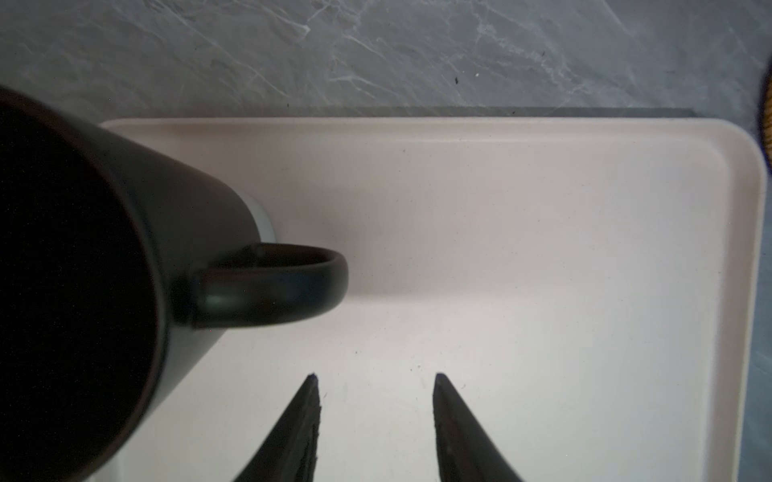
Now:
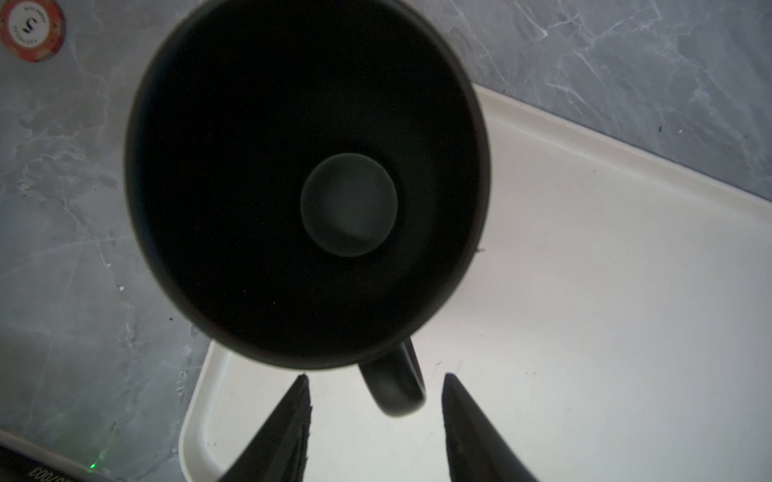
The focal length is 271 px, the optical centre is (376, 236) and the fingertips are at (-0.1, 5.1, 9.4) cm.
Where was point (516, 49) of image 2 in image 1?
[284, 57]
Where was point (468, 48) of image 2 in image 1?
[235, 76]
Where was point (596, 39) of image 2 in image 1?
[361, 14]
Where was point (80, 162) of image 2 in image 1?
out of view
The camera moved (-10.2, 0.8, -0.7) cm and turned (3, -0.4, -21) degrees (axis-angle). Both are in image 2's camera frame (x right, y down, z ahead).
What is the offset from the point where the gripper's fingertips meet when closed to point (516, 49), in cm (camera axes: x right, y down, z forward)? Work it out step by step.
Same point in image 1: (284, 57)
Lens distortion: small
With the camera's turn undone = (284, 57) rotated by (-3, 0.4, 21) degrees = (354, 57)
Disparity in x = 354 - 516 = -162 px
Pixels from centre = 354 - 376 = -22 px
Depth = (focal length · move right - pixels from centre · move ahead) / disparity = (271 · (-10.2) - (-22) · (-0.7)) / (-162) = (-2764.2 - 15.4) / (-162) = -2779.6 / (-162) = 17.2 cm
Right of the camera ≈ 9.0 cm
Down from the camera ≈ -11.1 cm
Offset = (right, down, depth) - fingertips = (9.0, -11.1, 17.2) - (-0.1, 5.1, 9.4) = (9.1, -16.2, 7.8) cm
Is that point where the fingertips would close? no
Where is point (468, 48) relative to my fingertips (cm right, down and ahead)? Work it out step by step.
Same point in image 1: (235, 76)
Lens distortion: small
With the camera's turn undone = (235, 76) rotated by (-3, 0.4, 21) degrees = (304, 57)
Disparity in x = 304 - 468 = -164 px
Pixels from centre = 304 - 376 = -72 px
Depth = (focal length · move right - pixels from centre · move ahead) / disparity = (271 · (-10.2) - (-72) · (-0.7)) / (-164) = (-2764.2 - 50.4) / (-164) = -2814.6 / (-164) = 17.2 cm
Right of the camera ≈ 5.8 cm
Down from the camera ≈ -11.2 cm
Offset = (right, down, depth) - fingertips = (5.8, -11.2, 17.2) - (-0.1, 5.1, 9.4) = (5.9, -16.3, 7.8) cm
Is that point where the fingertips would close? no
